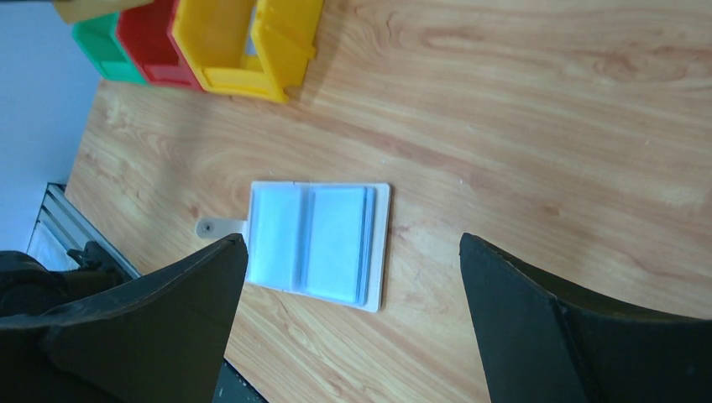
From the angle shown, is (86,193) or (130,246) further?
(86,193)

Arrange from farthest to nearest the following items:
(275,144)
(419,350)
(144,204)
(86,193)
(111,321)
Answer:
(86,193) → (144,204) → (275,144) → (419,350) → (111,321)

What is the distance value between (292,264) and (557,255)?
0.698ft

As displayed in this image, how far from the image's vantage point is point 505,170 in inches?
9.99

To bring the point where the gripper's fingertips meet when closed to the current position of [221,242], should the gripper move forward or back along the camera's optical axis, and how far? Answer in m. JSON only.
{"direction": "back", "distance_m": 0.022}

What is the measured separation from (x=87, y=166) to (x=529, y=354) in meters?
0.692

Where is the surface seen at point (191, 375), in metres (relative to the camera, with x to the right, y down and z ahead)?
(-0.045, 0.049, 0.100)

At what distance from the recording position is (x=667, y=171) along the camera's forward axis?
0.208 metres

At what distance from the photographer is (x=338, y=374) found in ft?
0.997

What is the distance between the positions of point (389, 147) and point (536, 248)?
0.136 metres

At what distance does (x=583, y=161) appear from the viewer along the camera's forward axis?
0.753ft

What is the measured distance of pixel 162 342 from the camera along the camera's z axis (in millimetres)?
85

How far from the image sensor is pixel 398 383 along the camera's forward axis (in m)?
0.276

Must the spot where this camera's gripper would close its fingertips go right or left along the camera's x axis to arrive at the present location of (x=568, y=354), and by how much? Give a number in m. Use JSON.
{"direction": "right", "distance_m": 0.050}

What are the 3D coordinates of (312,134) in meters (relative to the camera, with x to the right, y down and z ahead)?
(-0.038, -0.062, 0.347)

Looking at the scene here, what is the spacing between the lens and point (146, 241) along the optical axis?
18.54 inches

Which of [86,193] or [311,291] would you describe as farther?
[86,193]

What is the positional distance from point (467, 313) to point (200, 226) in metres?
0.258

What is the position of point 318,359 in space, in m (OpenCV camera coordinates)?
(-0.030, 0.141, 0.316)

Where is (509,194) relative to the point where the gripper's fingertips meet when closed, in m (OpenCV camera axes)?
(0.115, -0.022, 0.101)

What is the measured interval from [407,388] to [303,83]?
28.9 centimetres

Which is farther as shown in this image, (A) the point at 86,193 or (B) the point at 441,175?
(A) the point at 86,193

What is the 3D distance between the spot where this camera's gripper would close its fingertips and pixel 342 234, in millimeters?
157

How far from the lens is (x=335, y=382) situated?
0.305 m

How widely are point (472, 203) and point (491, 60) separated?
10.8 cm

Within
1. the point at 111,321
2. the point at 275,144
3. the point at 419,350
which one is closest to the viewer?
the point at 111,321

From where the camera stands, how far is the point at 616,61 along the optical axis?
0.226 m
